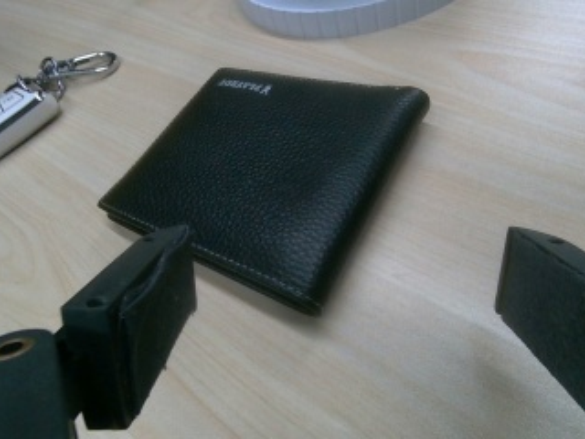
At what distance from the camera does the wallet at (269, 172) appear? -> about 15.6 centimeters
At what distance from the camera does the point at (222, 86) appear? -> about 19.4 centimeters
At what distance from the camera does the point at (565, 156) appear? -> about 14.3 centimeters
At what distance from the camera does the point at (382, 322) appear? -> about 13.1 centimeters
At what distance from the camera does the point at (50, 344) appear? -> about 6.4 centimeters
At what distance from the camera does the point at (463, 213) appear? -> about 14.3 centimeters
